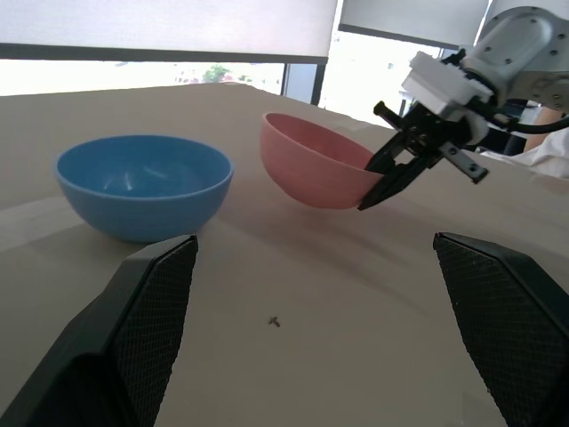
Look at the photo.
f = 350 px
camera depth of the pink bowl at (318, 161) - 0.301 m
true distance the pink bowl at (318, 161) to the spot at (425, 142) - 0.093 m
depth to the spot at (178, 73) - 1.043 m
the spot at (311, 30) camera depth - 1.316 m
camera proximity the spot at (233, 253) vs the spot at (65, 13) - the spot at (233, 253)
the spot at (83, 161) observed depth - 0.305 m
the spot at (425, 142) camera range - 0.299 m
the spot at (322, 284) camera depth - 0.265 m
